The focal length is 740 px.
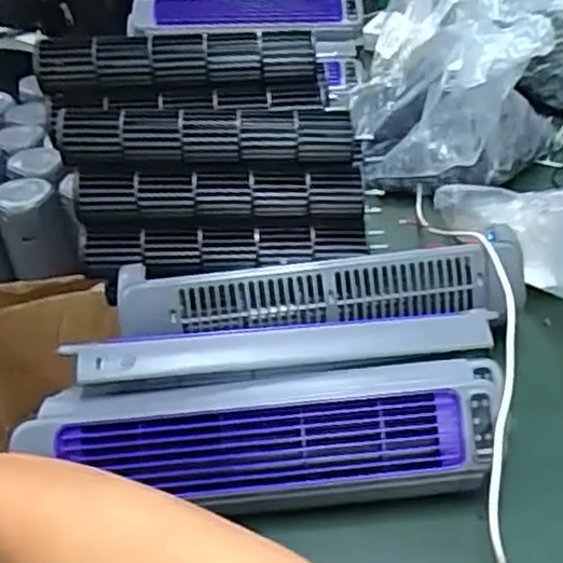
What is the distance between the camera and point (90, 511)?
0.938 ft

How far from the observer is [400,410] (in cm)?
45.3

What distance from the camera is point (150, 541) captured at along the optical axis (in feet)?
0.906

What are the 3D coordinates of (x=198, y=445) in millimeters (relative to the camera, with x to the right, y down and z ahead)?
(-50, 101, 454)

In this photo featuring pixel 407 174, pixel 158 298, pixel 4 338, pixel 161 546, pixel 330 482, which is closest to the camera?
pixel 161 546

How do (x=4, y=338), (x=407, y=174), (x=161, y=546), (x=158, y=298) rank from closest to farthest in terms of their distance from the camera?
(x=161, y=546) < (x=158, y=298) < (x=407, y=174) < (x=4, y=338)

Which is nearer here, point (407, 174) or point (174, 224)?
point (174, 224)

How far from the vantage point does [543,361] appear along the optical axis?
560 millimetres

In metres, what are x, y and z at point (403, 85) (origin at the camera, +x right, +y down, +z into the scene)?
(0.131, -0.208, 0.778)

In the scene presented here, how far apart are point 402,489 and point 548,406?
0.480 feet

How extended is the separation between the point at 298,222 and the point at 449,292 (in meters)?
0.131

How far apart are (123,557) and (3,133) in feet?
3.012

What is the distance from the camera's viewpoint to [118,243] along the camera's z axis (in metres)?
0.569

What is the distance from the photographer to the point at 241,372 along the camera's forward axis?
47.2 cm

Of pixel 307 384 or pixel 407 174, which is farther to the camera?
pixel 407 174

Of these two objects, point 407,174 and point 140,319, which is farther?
point 407,174

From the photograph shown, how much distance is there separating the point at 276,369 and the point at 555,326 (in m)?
0.250

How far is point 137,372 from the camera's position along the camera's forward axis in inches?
18.44

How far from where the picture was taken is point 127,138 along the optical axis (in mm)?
564

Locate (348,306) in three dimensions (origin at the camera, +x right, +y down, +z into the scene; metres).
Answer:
(0.051, 0.019, 0.546)

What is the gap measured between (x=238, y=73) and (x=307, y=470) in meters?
0.320

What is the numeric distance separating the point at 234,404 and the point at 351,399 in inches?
2.84

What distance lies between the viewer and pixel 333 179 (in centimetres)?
57.1
